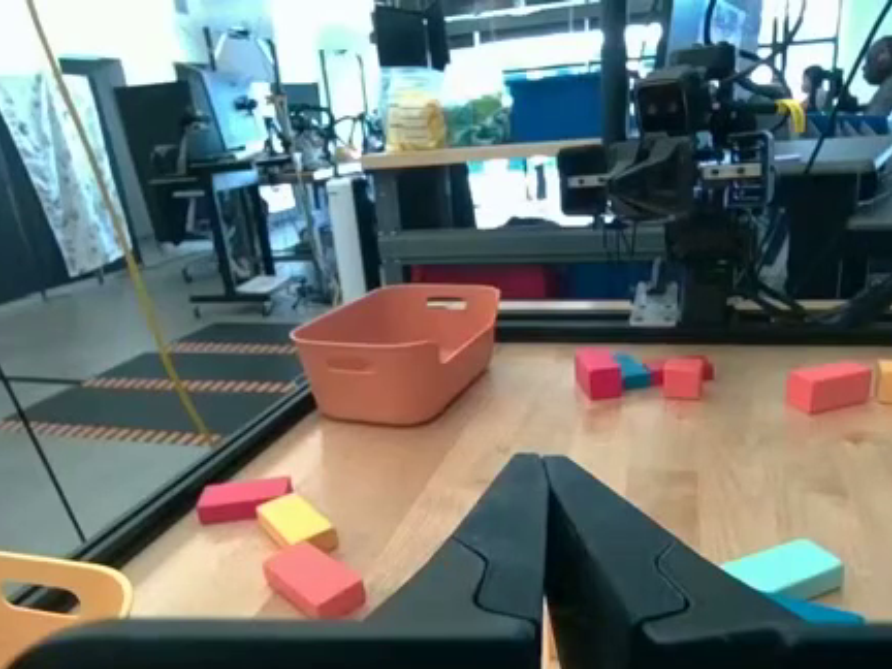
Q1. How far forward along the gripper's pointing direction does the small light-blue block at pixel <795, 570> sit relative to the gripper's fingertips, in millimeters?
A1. Roughly 192 millimeters

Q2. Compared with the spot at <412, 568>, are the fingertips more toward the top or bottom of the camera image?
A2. Top

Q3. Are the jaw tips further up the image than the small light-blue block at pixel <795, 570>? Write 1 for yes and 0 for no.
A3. 1

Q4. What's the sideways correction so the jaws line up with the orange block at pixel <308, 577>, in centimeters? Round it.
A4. Left by 11 centimeters

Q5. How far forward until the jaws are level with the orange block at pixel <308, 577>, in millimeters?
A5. Roughly 213 millimeters

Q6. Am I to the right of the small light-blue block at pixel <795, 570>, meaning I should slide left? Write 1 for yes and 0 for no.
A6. 0

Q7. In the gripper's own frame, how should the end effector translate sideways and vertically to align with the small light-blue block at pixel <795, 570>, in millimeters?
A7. Right by 151 millimeters, down by 155 millimeters

